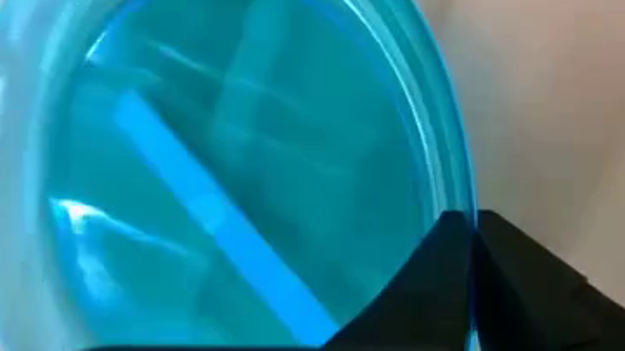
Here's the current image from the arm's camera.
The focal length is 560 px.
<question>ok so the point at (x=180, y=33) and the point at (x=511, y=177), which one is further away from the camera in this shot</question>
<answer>the point at (x=180, y=33)</answer>
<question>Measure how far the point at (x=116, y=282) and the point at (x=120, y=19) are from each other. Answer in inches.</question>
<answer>3.1 in</answer>
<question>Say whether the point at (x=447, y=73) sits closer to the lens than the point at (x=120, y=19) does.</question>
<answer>yes</answer>
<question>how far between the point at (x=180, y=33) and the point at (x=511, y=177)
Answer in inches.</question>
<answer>3.9 in</answer>
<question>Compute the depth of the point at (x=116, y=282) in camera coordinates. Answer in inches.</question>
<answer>7.3 in</answer>
